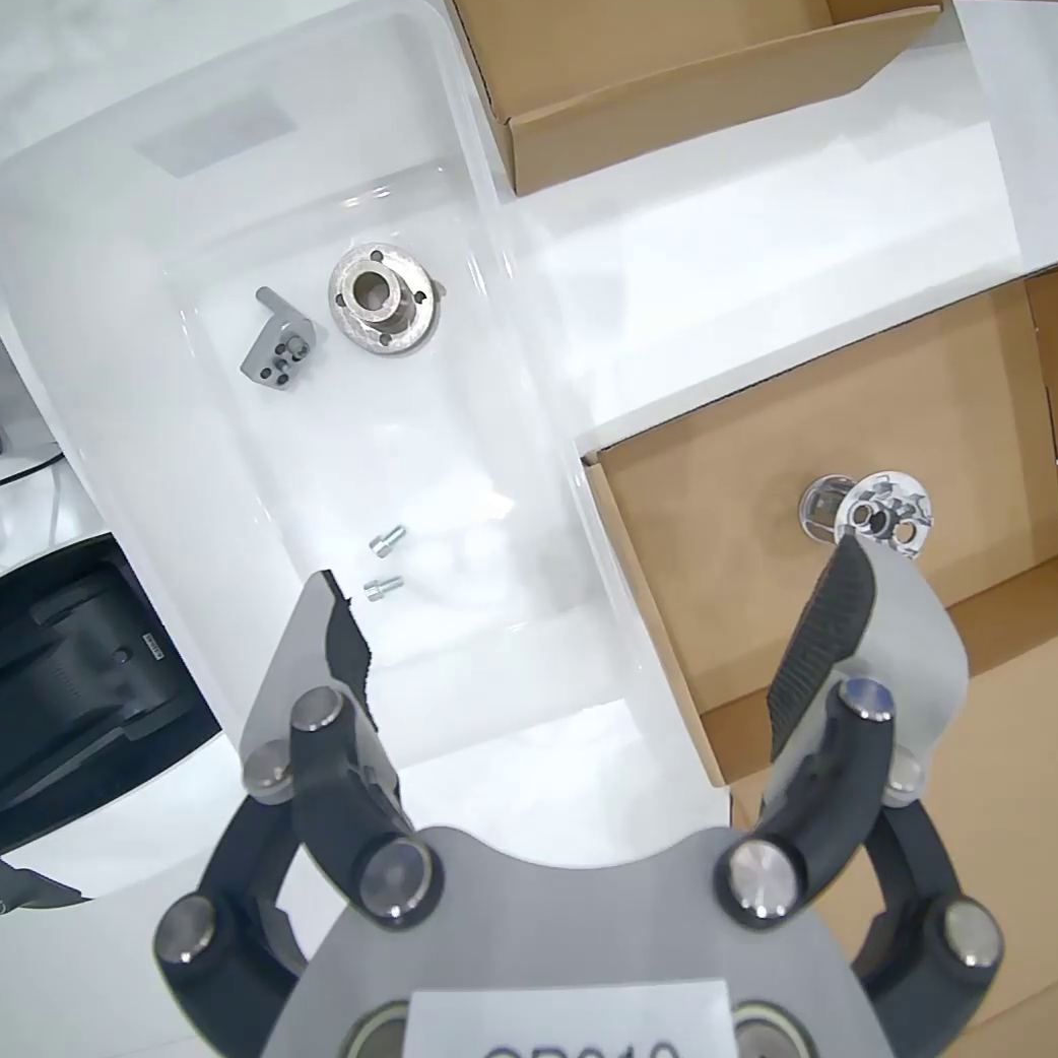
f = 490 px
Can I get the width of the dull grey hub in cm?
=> 6.1 cm
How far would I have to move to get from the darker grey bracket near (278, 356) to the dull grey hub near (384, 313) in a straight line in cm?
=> 6.4 cm
